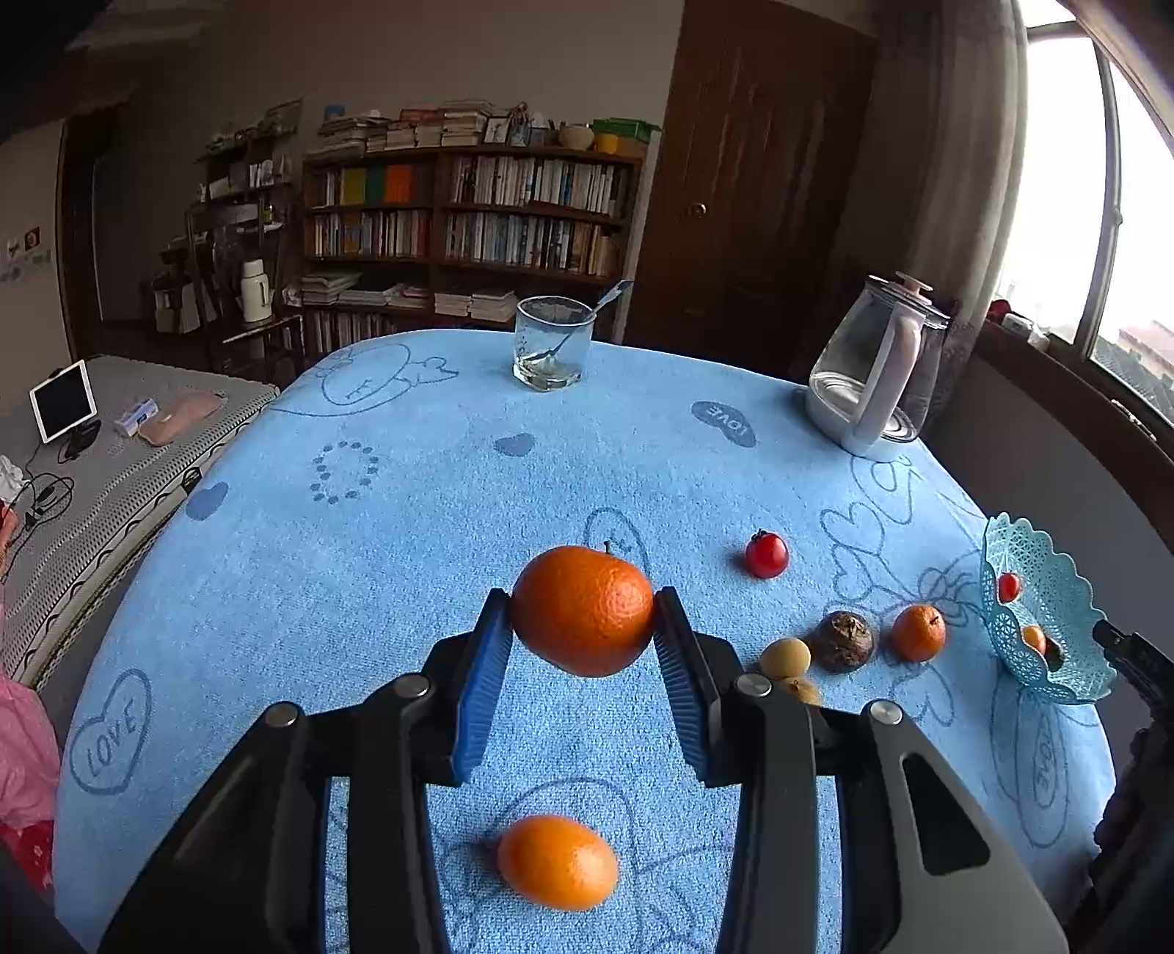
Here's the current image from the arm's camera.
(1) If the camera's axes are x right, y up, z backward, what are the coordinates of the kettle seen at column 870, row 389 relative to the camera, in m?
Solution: 0.277, 0.091, -0.364
